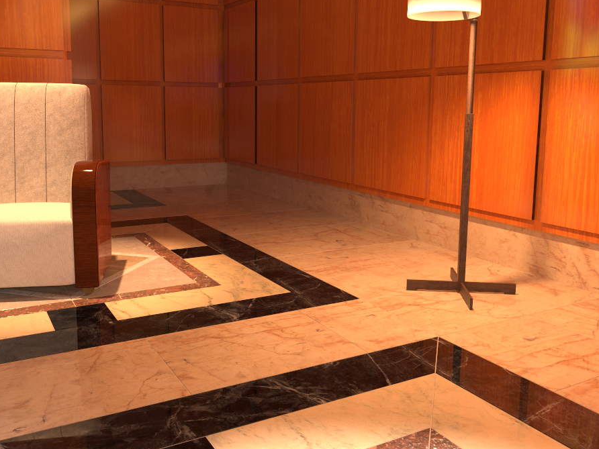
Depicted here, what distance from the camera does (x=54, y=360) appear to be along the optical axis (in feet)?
6.64

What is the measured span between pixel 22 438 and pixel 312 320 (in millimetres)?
1180

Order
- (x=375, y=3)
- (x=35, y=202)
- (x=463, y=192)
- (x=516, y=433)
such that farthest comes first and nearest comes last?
(x=375, y=3), (x=35, y=202), (x=463, y=192), (x=516, y=433)

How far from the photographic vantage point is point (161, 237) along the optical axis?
3.86m

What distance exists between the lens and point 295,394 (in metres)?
1.83

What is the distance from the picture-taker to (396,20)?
3.79m

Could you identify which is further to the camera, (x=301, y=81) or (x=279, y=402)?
(x=301, y=81)

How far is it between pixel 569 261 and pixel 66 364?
91.5 inches

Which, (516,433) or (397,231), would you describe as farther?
(397,231)

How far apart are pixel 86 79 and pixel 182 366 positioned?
434 centimetres

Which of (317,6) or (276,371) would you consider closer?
(276,371)

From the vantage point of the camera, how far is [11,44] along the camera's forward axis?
3269mm

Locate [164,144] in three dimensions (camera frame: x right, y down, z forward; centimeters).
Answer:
(-140, -82, 607)

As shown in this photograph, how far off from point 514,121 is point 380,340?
59.6 inches

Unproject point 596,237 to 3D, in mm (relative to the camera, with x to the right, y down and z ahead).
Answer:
(1369, 60, 2791)

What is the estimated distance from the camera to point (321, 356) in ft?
6.90

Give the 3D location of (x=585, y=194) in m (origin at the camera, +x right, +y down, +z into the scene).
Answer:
(1.32, -0.14, 2.79)

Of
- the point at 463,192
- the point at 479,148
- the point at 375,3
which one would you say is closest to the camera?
the point at 463,192

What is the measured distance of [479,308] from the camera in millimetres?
2621

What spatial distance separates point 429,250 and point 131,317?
1906 millimetres

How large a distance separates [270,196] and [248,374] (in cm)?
378

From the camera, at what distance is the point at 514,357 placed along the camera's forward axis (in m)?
2.12

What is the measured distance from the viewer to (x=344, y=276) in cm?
307
